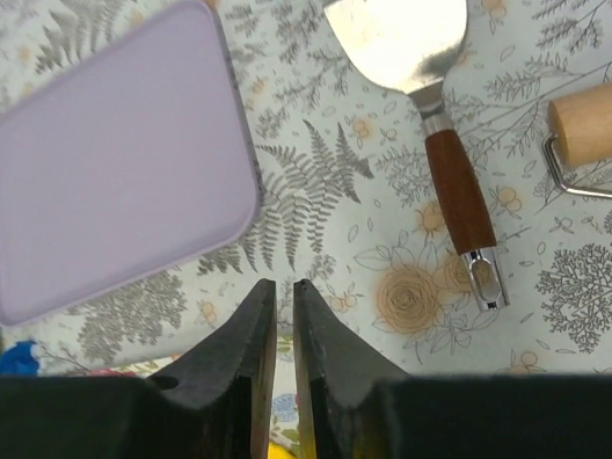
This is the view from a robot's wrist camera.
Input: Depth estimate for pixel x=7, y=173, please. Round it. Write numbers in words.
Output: Fifty centimetres.
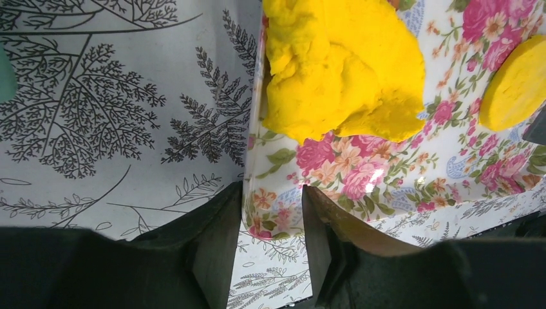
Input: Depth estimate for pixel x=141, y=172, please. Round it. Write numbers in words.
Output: Thirteen centimetres.
